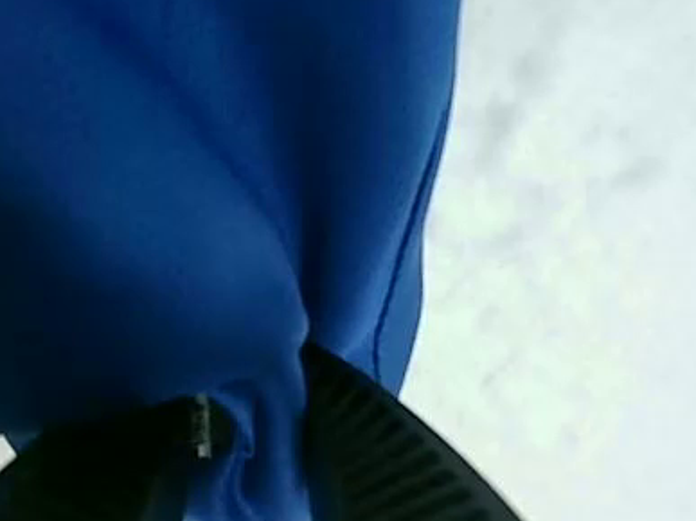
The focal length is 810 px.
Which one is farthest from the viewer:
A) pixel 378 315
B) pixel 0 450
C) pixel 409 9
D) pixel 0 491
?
pixel 0 450

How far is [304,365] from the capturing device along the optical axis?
0.13m

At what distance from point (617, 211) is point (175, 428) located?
8.9 centimetres

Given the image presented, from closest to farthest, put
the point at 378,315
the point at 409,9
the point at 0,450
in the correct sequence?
the point at 409,9 → the point at 378,315 → the point at 0,450

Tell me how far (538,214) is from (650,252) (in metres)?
0.02

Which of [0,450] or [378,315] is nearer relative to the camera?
[378,315]

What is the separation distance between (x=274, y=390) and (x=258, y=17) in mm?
57

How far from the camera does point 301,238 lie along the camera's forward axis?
0.14 m

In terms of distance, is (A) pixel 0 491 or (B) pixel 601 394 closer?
(A) pixel 0 491

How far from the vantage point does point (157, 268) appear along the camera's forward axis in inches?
4.67

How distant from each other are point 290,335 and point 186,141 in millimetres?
34

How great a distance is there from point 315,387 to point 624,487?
10.0cm

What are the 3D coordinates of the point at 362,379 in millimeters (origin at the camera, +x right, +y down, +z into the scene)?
(2, 18, 125)

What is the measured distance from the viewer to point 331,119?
0.423 ft

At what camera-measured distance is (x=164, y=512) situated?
0.10 m

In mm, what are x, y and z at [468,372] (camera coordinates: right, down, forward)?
(25, 24, 174)

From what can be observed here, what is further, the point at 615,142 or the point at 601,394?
the point at 601,394

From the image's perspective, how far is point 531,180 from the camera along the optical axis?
0.15 metres

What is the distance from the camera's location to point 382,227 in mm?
138

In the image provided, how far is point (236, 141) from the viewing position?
129 mm

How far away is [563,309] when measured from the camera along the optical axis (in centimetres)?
16.4

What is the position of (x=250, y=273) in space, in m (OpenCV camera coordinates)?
(-0.015, 0.002, 0.124)

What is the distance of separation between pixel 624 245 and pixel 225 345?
79mm
